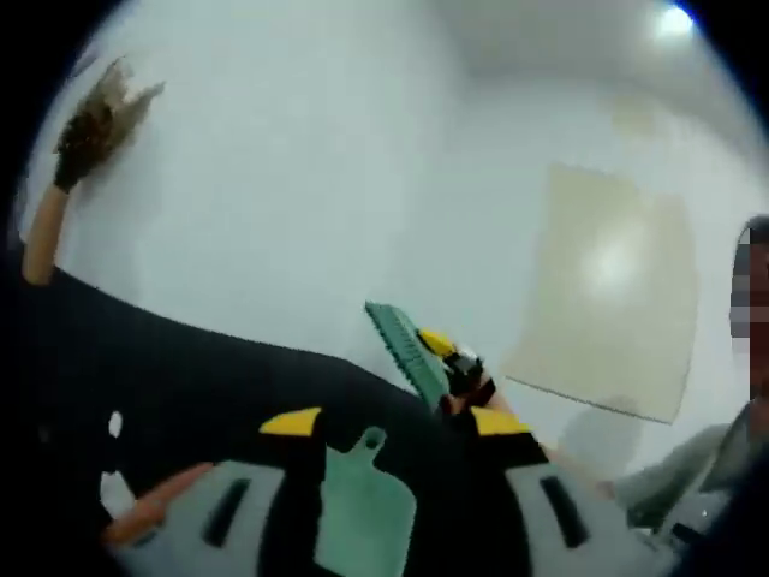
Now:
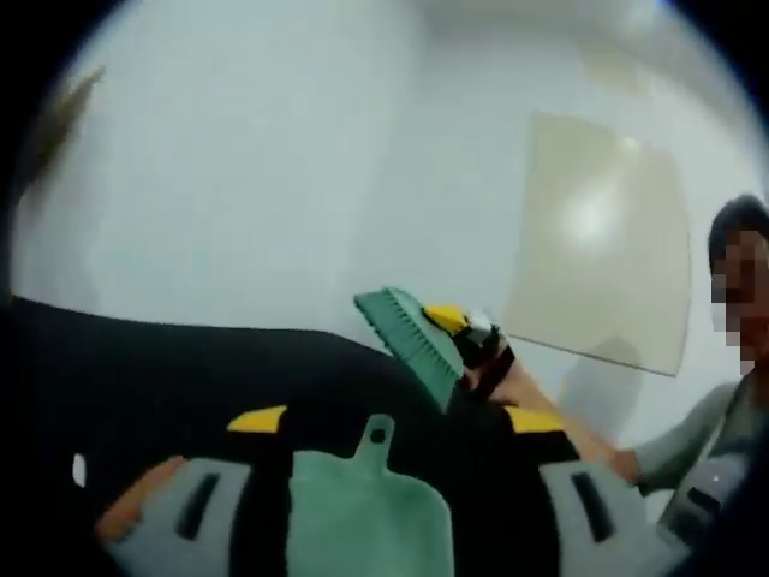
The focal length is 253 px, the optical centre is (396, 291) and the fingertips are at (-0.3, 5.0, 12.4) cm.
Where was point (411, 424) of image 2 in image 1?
[399, 442]
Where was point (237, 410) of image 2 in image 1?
[268, 414]
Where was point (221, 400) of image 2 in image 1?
[244, 411]
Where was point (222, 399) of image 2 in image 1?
[245, 410]
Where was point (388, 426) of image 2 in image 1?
[380, 437]
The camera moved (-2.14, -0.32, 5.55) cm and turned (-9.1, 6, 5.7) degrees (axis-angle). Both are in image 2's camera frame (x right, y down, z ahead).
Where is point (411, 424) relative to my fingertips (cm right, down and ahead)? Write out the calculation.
Same point in image 1: (399, 442)
Lens distortion: too large to triangulate
Depth ≈ 31.7 cm
Right of the camera ≈ 2.1 cm
Down from the camera ≈ 18.6 cm
Offset = (right, down, depth) − fingertips = (2.1, 18.6, 31.7) − (-0.3, 5.0, 12.4) = (2.4, 13.6, 19.3) cm
Between the fingers? no
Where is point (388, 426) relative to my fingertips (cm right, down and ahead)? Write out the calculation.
Same point in image 1: (380, 437)
Lens distortion: too large to triangulate
Depth ≈ 25.8 cm
Right of the camera ≈ -0.9 cm
Down from the camera ≈ 15.4 cm
Offset = (right, down, depth) − fingertips = (-0.9, 15.4, 25.8) − (-0.3, 5.0, 12.4) = (-0.6, 10.4, 13.4) cm
Between the fingers? no
